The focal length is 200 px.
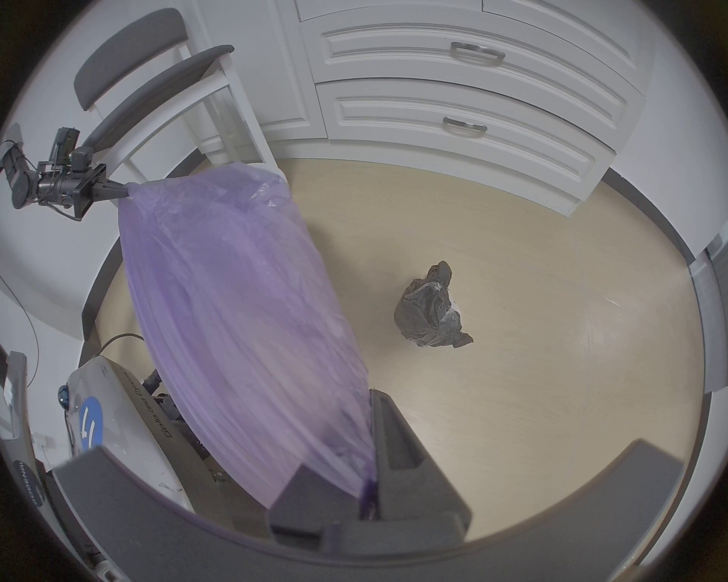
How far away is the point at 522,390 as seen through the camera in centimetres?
26.5

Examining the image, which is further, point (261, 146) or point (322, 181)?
point (322, 181)

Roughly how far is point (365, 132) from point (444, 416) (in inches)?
27.66

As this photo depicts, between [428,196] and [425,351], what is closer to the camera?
[425,351]

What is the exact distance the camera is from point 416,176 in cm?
51.8

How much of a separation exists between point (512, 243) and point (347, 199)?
1.414ft

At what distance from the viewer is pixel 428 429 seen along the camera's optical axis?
0.265 meters

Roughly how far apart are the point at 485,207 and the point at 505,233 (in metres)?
0.093

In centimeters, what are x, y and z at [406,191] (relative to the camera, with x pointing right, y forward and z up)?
(11.7, 49.3, 27.3)

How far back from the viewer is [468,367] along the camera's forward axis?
11.72 inches

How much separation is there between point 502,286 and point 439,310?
24.4 centimetres

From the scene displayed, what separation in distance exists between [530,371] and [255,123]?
0.774 m

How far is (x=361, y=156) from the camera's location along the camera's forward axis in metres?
0.559

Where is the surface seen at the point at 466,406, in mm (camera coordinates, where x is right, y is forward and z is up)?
(168, 271, -188)

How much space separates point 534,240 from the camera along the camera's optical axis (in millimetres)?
391

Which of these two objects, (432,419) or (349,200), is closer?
(432,419)

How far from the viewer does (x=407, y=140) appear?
0.454 metres

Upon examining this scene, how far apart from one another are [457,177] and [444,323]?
503 millimetres

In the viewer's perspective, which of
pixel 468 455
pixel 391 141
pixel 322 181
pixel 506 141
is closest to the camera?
pixel 468 455

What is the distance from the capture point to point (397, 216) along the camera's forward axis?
1.497ft

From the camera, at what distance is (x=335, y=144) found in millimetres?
545

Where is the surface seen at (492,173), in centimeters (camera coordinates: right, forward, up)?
(36.0, 43.8, 33.0)

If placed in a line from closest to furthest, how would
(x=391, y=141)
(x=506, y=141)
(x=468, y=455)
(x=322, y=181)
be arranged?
1. (x=468, y=455)
2. (x=506, y=141)
3. (x=391, y=141)
4. (x=322, y=181)
